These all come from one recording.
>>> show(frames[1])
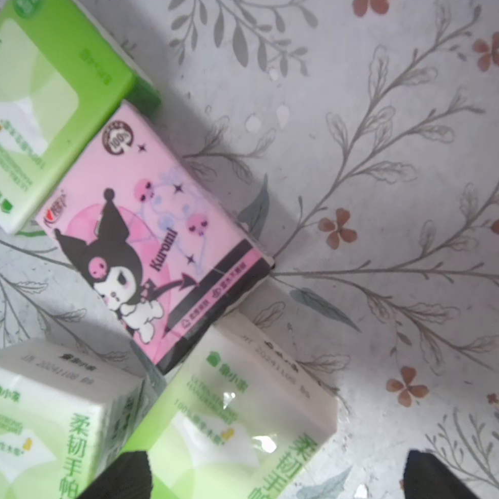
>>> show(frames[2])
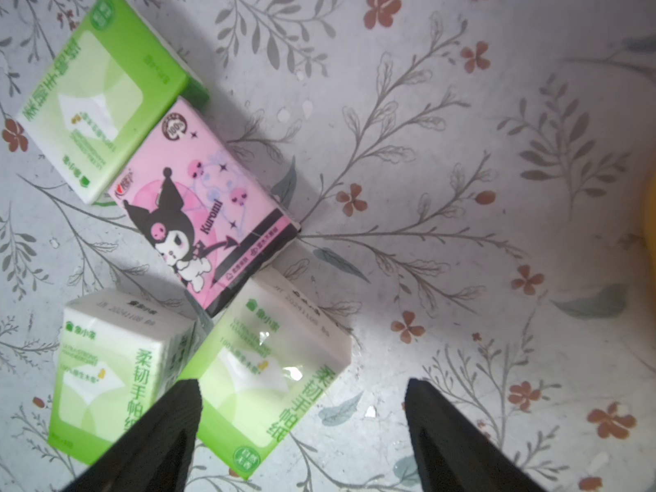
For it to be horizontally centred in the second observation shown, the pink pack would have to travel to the right.
